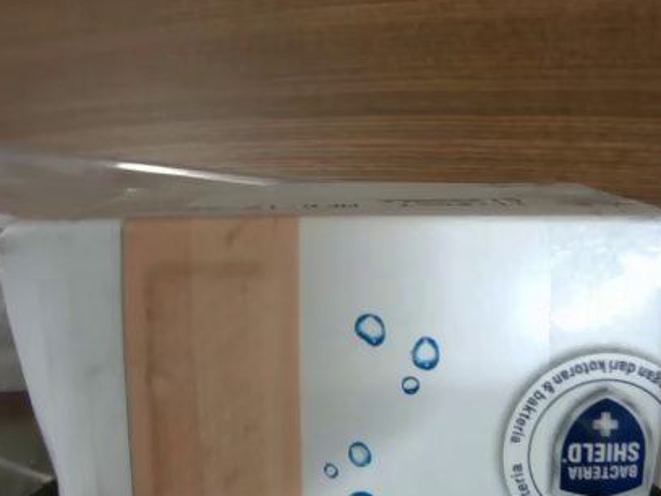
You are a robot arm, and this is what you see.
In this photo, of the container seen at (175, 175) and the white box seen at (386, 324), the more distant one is the container.
